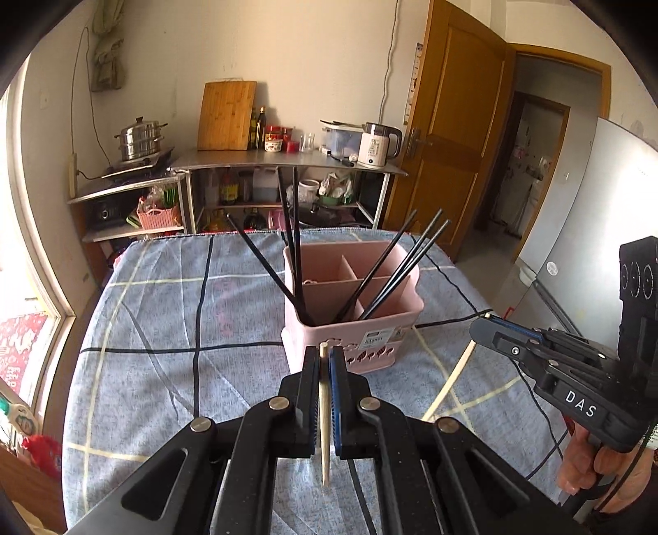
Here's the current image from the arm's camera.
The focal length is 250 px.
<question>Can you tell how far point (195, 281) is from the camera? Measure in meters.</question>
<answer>About 0.407 m.</answer>
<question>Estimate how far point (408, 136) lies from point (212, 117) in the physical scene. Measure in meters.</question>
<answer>About 1.125 m.</answer>
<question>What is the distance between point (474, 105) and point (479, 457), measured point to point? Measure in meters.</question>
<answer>About 1.793 m.</answer>
